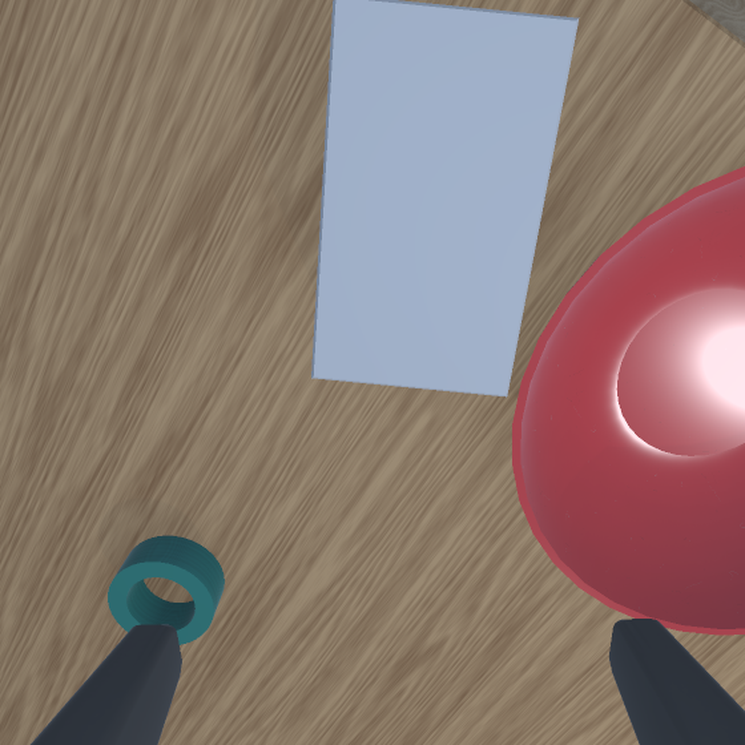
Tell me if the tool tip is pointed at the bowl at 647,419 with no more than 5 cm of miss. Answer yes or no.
no
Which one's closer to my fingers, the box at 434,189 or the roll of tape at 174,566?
Nearer: the box
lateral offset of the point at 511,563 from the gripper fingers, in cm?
It's 6.0 cm right.
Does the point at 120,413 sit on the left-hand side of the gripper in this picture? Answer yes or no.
yes
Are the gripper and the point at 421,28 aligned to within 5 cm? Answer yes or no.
no
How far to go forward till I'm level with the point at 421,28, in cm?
9.6 cm along the approach axis.
